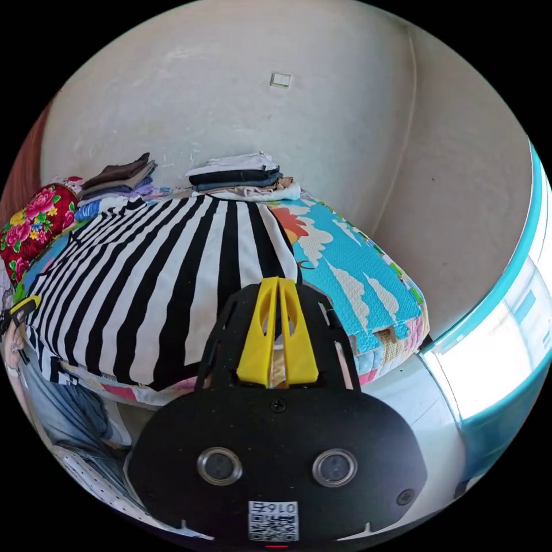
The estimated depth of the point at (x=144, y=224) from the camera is 16 in.
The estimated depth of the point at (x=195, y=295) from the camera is 10 in.
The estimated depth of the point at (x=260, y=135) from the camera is 32 in.
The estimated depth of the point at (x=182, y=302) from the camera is 9 in.
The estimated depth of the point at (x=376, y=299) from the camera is 12 in.
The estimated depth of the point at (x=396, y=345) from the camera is 10 in.
